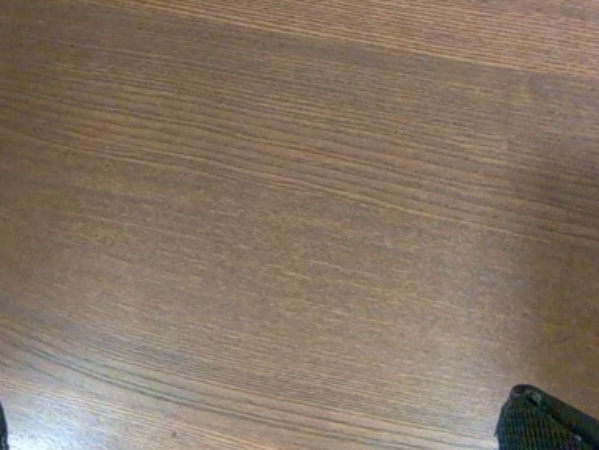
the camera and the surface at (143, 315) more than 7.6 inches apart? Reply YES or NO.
YES
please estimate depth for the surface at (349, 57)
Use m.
0.350 meters
